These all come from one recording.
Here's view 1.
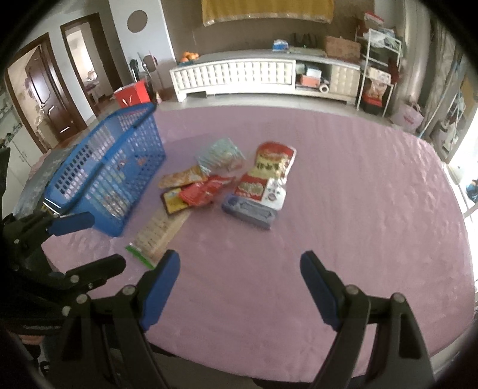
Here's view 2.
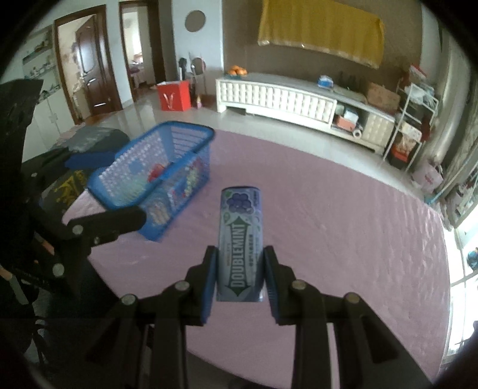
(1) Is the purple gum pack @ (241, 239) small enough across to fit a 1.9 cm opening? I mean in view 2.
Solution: no
